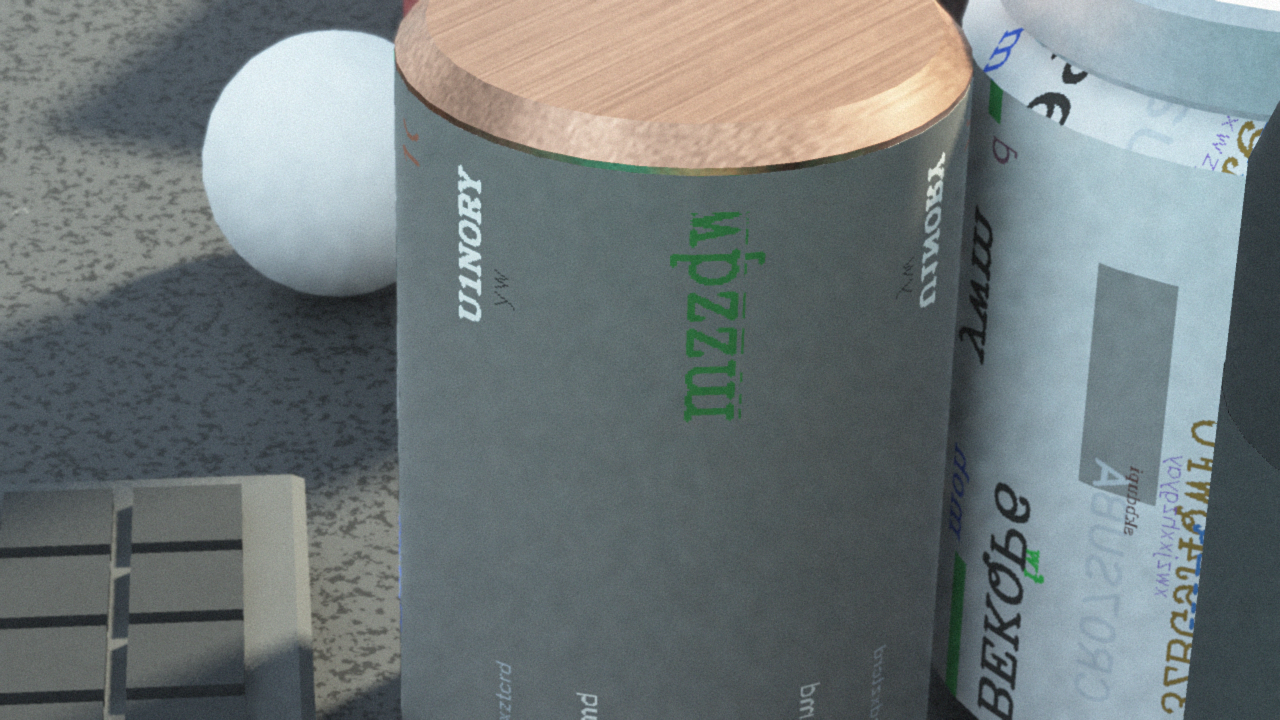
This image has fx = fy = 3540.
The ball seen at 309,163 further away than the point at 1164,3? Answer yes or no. Yes
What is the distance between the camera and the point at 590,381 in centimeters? 43.6
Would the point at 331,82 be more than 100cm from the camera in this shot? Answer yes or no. No
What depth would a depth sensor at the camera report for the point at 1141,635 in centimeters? 47.1
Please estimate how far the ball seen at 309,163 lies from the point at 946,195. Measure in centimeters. 17.5
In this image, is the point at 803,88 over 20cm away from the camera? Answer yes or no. Yes
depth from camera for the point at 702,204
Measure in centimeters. 42.3
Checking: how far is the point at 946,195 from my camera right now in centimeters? 44.5
